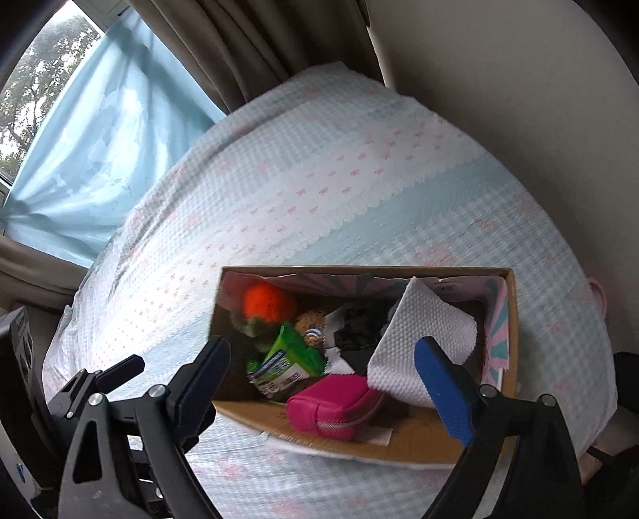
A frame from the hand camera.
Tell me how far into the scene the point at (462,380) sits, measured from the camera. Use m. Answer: 0.079 metres.
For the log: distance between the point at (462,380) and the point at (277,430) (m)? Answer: 0.191 metres.
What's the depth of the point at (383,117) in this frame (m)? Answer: 0.398 metres.
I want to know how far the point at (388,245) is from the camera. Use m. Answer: 0.318 metres.
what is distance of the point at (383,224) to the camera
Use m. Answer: 0.331 metres.
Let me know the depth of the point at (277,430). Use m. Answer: 0.202 metres.
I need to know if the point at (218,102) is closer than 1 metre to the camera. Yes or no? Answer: Yes.
